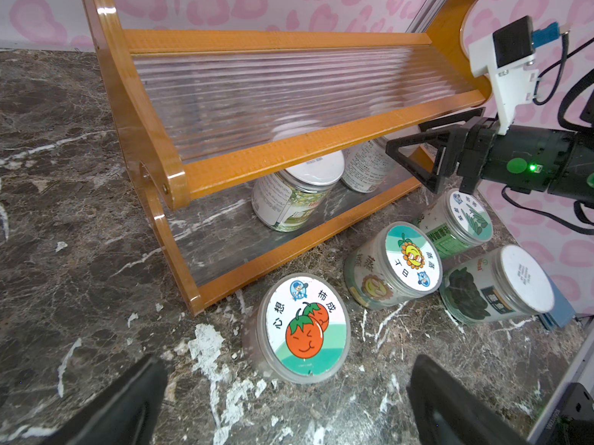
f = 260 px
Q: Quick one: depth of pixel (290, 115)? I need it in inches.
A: The camera is 8.7 inches from pixel (290, 115).
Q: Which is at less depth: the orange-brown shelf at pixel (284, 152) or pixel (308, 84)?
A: The orange-brown shelf at pixel (284, 152) is nearer the lens.
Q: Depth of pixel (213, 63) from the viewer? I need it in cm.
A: I'd say 21.8 centimeters.
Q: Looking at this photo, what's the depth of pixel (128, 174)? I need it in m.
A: Depth: 0.296 meters.
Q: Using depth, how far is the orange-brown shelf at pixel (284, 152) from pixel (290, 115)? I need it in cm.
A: 4.6 centimeters
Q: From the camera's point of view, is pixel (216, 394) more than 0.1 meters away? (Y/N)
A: Y
